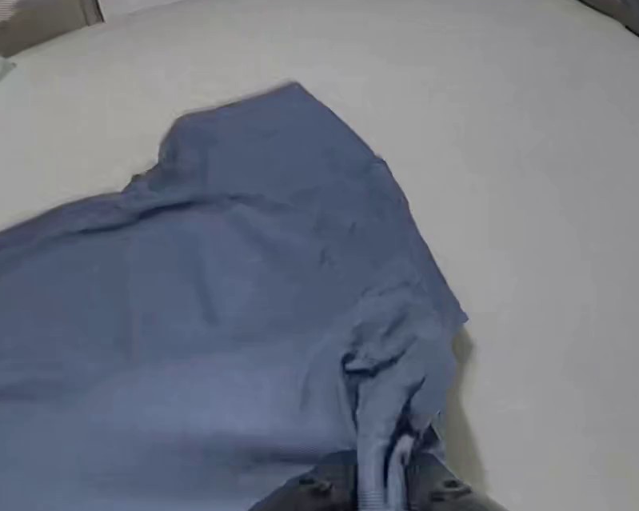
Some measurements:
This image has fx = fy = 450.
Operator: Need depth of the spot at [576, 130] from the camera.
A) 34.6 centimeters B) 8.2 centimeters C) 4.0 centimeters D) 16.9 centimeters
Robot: A
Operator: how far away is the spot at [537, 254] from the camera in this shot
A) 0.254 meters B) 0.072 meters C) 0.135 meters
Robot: A
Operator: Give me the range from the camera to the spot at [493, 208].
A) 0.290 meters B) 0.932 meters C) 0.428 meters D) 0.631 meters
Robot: A
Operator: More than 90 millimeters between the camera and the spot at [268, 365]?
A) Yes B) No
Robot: A
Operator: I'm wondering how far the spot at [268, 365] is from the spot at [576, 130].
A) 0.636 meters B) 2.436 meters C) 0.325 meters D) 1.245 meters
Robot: C
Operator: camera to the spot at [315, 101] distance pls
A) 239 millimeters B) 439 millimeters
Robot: B
